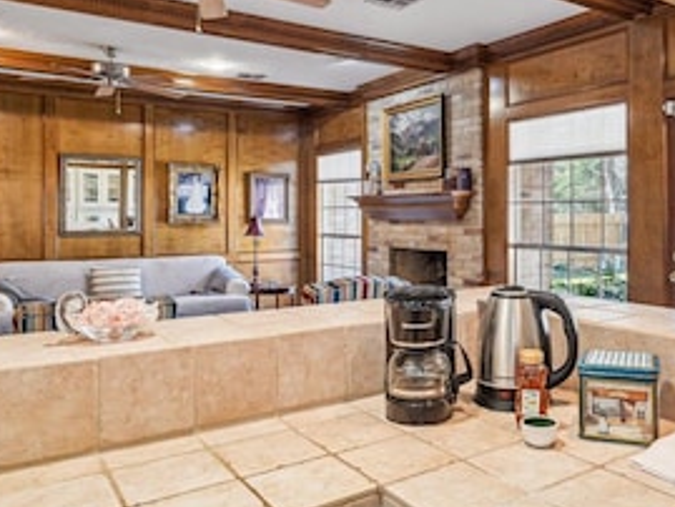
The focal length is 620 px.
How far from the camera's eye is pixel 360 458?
1.26 m

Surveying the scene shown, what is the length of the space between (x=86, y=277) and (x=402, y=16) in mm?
4454

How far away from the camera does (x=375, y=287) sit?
442 centimetres

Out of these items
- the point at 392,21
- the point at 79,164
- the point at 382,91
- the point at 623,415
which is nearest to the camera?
the point at 623,415

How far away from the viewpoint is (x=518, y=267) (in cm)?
445

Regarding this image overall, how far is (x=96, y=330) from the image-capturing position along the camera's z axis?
1.45 meters

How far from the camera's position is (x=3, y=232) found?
22.8 feet

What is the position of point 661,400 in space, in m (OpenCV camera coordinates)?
(0.77, 0.35, 1.38)

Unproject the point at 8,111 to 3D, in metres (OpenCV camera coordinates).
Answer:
(-3.21, -1.47, 6.89)

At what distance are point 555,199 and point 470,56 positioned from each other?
139cm

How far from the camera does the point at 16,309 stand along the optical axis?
523 centimetres

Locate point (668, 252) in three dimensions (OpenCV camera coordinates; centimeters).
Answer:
(190, -1, 326)

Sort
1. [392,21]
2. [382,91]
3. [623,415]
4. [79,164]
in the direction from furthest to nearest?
1. [79,164]
2. [382,91]
3. [392,21]
4. [623,415]

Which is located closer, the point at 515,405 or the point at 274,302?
the point at 515,405

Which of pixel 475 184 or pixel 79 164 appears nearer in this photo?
pixel 475 184

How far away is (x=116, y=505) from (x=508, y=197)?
382 cm

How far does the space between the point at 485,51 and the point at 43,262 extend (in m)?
5.00

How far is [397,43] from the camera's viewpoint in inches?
186

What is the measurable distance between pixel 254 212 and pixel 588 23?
5.06 metres

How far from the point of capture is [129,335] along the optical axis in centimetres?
149

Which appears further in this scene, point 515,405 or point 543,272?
point 543,272

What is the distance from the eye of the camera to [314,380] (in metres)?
1.55

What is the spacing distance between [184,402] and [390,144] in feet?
15.6
